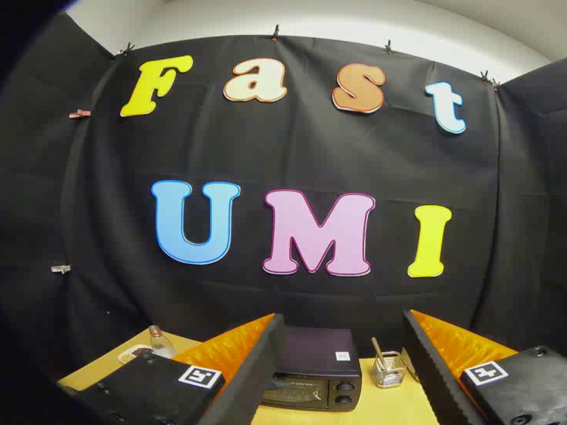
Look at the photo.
depth from camera for the shut toaster oven at (314,376) Around 15.6 in.
what is distance of the surface at (202,103) to the camera Its depth is about 31.7 in.
I want to know how far the surface at (386,293) is from the camera. Roughly 31.3 in.
does the surface at (482,299) sit further than 10 in away from the lens
Answer yes or no. Yes.
Tell me the distance from the camera to the surface at (463,35). It's 30.2 in away.
